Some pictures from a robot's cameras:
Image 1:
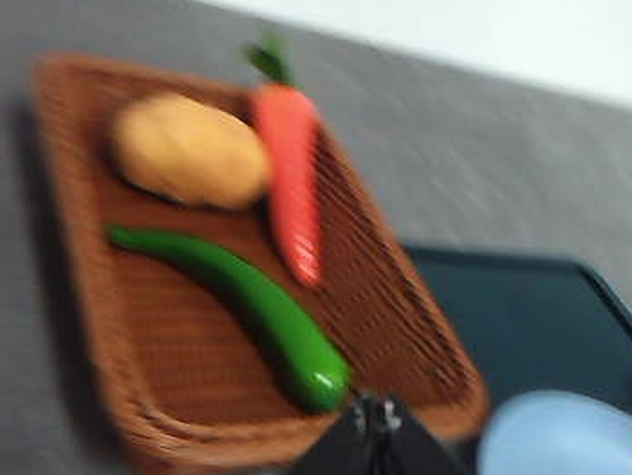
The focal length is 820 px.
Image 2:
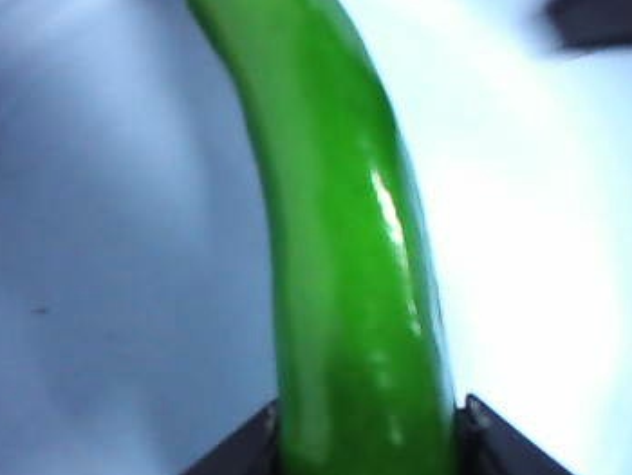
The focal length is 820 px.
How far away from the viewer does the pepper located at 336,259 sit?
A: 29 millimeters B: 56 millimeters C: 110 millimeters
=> C: 110 millimeters
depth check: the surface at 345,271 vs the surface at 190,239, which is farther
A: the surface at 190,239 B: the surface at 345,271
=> A: the surface at 190,239
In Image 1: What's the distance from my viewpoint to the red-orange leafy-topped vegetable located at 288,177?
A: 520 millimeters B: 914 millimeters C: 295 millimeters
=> A: 520 millimeters
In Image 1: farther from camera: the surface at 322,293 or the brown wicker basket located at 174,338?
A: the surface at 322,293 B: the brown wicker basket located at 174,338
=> A: the surface at 322,293
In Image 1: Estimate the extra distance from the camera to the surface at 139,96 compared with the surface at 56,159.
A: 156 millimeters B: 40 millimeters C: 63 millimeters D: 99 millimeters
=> D: 99 millimeters
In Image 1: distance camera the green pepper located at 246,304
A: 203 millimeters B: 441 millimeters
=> B: 441 millimeters
